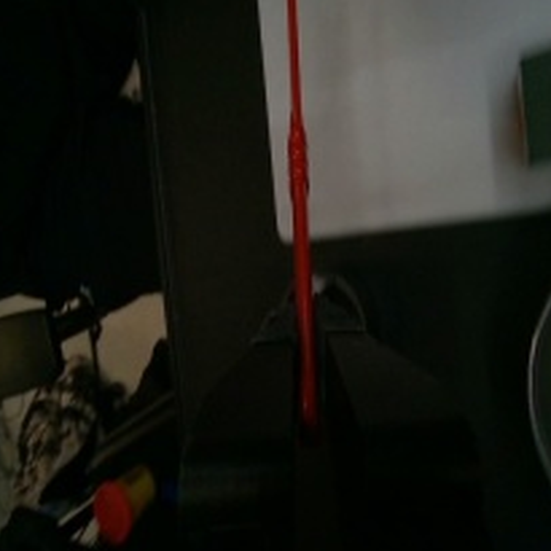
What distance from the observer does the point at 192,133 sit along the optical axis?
0.31 meters

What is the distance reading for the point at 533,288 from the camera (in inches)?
8.56

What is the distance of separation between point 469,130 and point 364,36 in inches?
2.90

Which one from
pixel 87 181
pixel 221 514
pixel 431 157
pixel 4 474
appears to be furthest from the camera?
pixel 4 474

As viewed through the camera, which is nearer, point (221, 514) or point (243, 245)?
point (221, 514)

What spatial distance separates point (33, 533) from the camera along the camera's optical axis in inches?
17.01

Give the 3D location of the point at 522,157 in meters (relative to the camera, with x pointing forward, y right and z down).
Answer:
(0.214, 0.128, -0.046)

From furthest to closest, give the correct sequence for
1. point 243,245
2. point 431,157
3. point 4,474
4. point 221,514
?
point 4,474
point 243,245
point 431,157
point 221,514

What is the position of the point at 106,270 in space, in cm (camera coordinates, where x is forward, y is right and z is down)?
(51.4, -20.5, -0.5)

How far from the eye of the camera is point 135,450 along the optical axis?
1.984ft

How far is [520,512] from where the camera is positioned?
0.752 ft

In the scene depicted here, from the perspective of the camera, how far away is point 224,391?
8.9 cm

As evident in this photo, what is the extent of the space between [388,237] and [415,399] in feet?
0.58

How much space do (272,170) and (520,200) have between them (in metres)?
0.15

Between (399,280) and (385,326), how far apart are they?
0.075 feet

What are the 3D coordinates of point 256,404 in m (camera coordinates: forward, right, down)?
(0.084, -0.004, 0.019)

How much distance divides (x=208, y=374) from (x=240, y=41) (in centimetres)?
18.3

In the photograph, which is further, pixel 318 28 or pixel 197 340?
pixel 197 340

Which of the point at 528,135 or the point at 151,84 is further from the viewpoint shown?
the point at 151,84

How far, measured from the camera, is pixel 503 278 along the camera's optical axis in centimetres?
22.4

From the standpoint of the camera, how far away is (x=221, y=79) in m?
0.30

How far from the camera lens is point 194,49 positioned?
306 millimetres

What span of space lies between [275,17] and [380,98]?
0.08m
